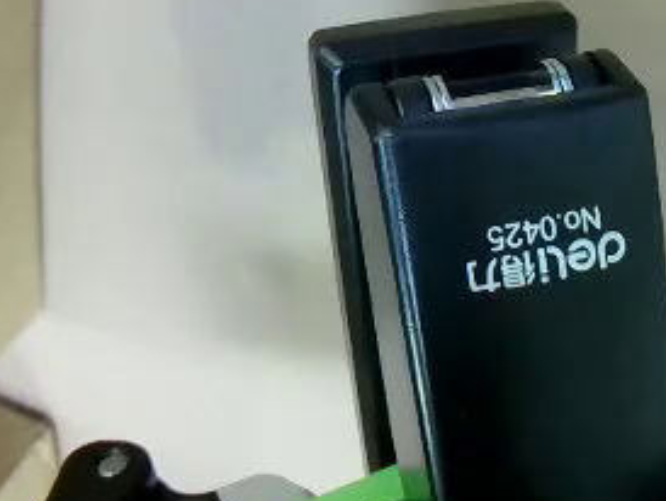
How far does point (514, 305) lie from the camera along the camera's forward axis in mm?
95

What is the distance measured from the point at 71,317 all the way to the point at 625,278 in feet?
0.460

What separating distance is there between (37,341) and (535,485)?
0.470 feet

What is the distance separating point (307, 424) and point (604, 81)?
119mm

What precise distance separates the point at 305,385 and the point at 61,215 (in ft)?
0.207

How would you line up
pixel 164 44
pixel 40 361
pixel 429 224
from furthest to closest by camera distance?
pixel 40 361, pixel 164 44, pixel 429 224

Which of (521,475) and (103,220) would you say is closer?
(521,475)

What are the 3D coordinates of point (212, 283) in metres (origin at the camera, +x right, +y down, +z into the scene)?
(-0.025, 0.007, 0.182)

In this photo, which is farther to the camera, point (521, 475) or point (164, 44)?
point (164, 44)

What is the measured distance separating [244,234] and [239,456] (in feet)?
0.201

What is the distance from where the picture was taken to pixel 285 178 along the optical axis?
0.537 feet

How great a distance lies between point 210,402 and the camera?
20.0cm

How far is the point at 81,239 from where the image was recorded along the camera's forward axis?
0.614ft

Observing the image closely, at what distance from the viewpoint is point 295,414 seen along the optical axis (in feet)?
0.635

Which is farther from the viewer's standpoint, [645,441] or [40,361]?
[40,361]

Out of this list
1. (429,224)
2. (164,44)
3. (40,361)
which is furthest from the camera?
(40,361)

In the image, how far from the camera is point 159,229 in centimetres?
17.9

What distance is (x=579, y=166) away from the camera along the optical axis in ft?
0.304

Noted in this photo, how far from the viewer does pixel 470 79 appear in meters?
0.100

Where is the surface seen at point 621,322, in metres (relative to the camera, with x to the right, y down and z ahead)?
(0.033, 0.009, 0.097)

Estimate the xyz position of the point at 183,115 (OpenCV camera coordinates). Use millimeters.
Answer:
(-28, -25, 164)

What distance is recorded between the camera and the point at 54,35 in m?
0.164
